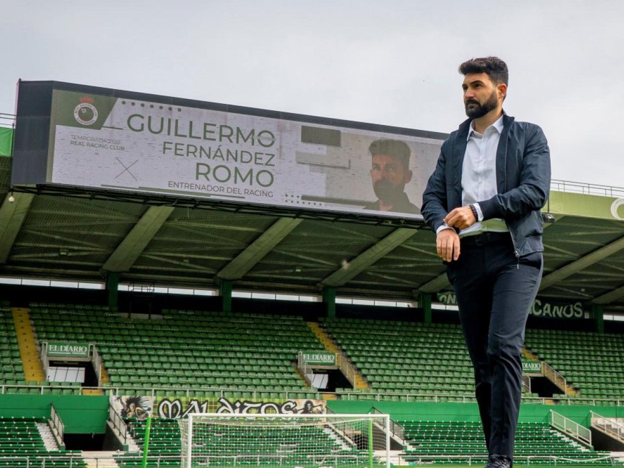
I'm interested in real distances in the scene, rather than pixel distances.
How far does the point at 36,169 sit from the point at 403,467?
1190 cm

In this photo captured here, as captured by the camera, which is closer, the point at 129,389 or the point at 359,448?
the point at 359,448

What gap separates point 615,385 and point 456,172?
2918 centimetres

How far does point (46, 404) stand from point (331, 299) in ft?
43.3

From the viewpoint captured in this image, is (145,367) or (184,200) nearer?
(184,200)

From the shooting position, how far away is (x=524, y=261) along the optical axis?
4.28 metres

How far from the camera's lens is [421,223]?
78.4 feet

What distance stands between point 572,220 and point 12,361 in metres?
18.0

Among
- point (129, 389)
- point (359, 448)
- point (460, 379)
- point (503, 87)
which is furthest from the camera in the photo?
point (460, 379)

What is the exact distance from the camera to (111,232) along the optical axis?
25438 mm

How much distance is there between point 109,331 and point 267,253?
6.02 m

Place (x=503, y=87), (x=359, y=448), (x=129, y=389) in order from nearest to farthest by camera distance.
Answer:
1. (x=503, y=87)
2. (x=359, y=448)
3. (x=129, y=389)

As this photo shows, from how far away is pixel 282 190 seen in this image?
21.9 m

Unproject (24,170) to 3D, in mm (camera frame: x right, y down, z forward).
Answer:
(-7007, -1537, 19700)

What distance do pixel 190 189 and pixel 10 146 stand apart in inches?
178

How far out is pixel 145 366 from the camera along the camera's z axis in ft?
84.1

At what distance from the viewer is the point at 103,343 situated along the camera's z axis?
26589mm

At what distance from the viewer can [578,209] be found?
2492 cm

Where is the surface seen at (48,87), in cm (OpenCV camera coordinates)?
(-653, -363, 2013)

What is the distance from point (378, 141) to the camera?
2287cm

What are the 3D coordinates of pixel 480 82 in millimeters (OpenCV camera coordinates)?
(959, -859, 4595)

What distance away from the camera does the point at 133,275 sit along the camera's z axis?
1181 inches

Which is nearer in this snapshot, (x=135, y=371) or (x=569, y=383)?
(x=135, y=371)
